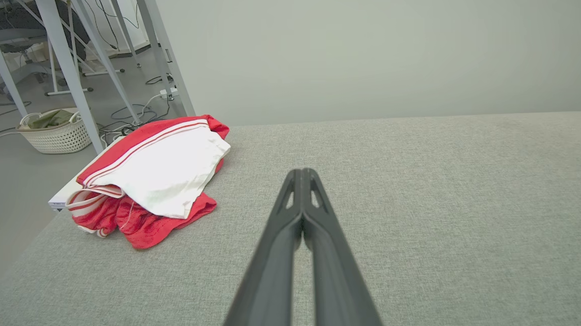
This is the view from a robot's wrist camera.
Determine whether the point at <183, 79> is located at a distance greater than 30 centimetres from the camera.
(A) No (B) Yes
(B)
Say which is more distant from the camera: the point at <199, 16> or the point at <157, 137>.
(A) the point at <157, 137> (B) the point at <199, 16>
(B)
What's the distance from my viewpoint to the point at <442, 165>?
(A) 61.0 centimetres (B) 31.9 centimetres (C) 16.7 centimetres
(B)
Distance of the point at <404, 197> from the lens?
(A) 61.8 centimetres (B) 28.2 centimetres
(B)
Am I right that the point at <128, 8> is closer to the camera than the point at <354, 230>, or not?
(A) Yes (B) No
(B)
